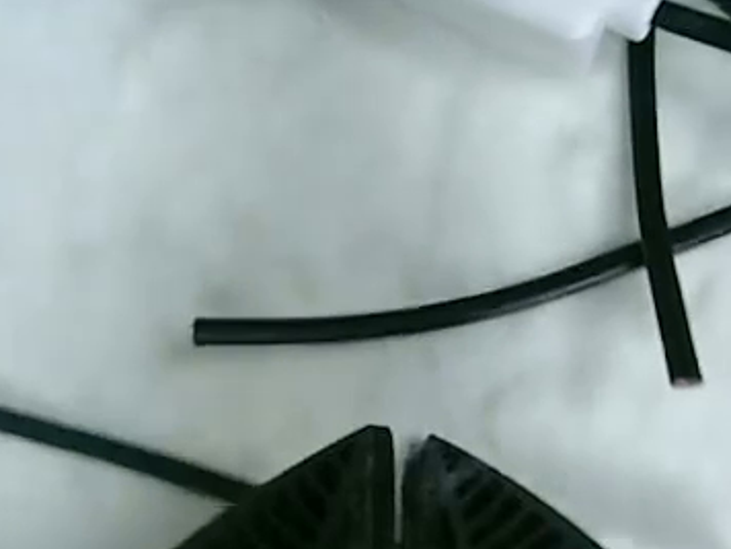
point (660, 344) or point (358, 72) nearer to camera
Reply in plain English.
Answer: Between point (660, 344) and point (358, 72), the lens is nearest to point (660, 344).
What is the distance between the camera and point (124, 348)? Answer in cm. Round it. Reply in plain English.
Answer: Seen from the camera, point (124, 348) lies at a depth of 20 centimeters.
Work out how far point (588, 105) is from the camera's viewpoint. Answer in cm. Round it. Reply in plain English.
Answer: From the viewpoint of this photo, point (588, 105) is 19 centimeters away.
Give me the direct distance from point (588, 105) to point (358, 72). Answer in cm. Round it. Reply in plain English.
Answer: The actual distance between point (588, 105) and point (358, 72) is close to 5 centimeters.
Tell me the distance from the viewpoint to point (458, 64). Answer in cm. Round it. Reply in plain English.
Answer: The camera is separated from point (458, 64) by 20 centimeters.
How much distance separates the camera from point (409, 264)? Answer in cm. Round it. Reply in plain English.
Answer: The depth at point (409, 264) is 19 centimeters.
